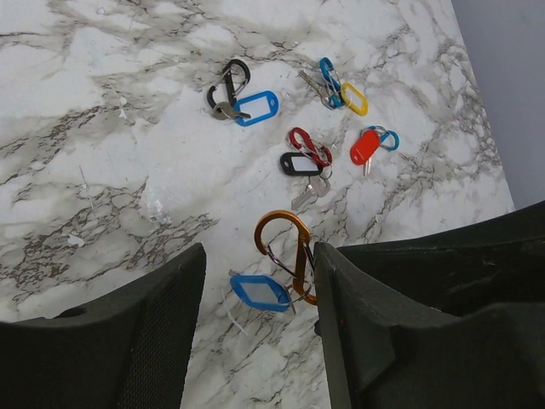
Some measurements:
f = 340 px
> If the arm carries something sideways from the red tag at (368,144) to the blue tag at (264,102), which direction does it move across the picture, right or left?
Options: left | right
left
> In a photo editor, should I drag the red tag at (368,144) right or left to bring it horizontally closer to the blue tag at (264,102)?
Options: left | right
left
